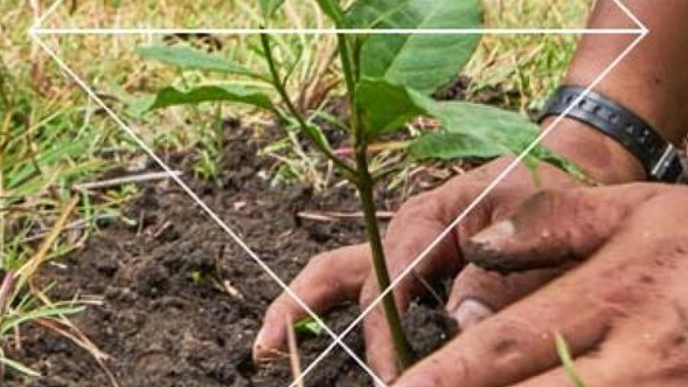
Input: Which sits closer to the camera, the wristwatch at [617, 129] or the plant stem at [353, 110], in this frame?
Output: The plant stem.
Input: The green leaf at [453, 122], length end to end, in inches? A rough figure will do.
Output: Estimated 3 inches.
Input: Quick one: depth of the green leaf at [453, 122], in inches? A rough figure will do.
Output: Looks like 35 inches.
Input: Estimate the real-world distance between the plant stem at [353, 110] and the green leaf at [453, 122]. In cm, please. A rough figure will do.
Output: About 5 centimeters, straight-line.
